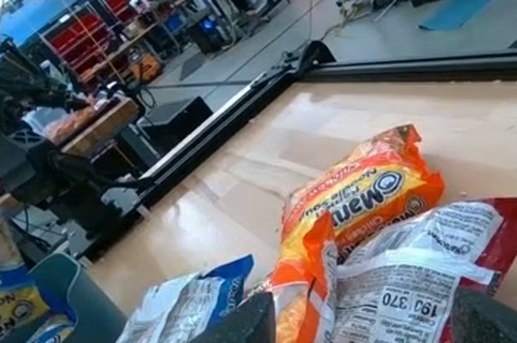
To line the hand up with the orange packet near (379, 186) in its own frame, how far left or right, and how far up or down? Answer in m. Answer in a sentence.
The alignment correction needed for the orange packet near (379, 186) in the gripper's own frame is 0.032 m right and 0.028 m down.
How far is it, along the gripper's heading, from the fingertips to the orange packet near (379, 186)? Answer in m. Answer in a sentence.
The fingertips would draw level with the orange packet near (379, 186) after a forward move of 0.221 m.
